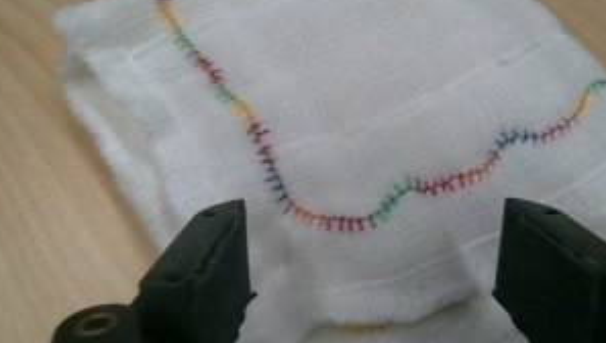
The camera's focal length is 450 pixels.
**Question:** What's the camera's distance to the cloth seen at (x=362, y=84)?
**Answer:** 14.6 cm

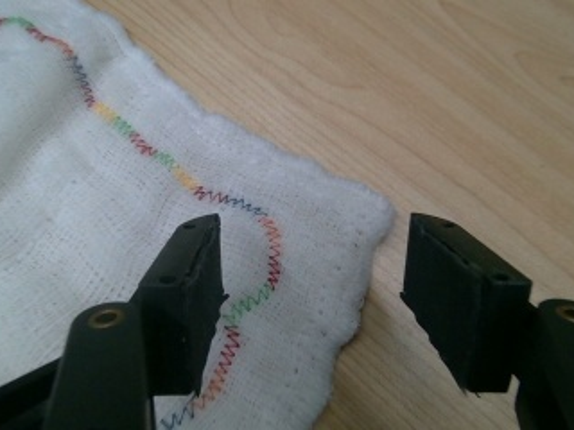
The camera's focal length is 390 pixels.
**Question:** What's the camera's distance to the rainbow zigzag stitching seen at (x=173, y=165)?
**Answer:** 13.4 cm

